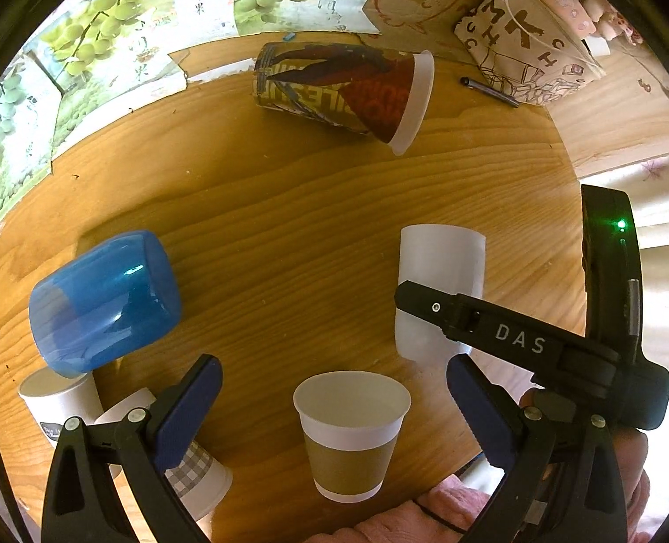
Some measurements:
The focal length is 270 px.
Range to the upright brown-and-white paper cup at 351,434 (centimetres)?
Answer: 11.9 cm
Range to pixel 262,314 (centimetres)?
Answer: 17.6 cm
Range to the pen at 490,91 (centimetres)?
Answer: 24.7 cm
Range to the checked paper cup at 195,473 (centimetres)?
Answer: 11.1 cm
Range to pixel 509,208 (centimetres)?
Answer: 24.7 cm
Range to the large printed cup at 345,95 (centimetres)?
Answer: 14.2 cm
